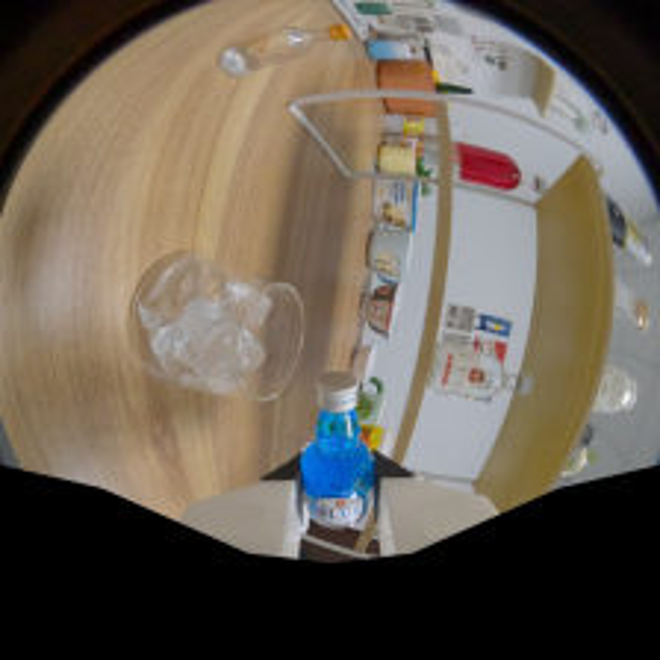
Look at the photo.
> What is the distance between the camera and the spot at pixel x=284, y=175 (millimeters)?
222
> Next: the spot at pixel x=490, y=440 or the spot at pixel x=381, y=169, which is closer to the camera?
spot at pixel x=381, y=169
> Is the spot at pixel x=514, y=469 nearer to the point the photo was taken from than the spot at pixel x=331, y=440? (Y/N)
N.
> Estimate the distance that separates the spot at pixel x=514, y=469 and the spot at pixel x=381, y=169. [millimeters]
659
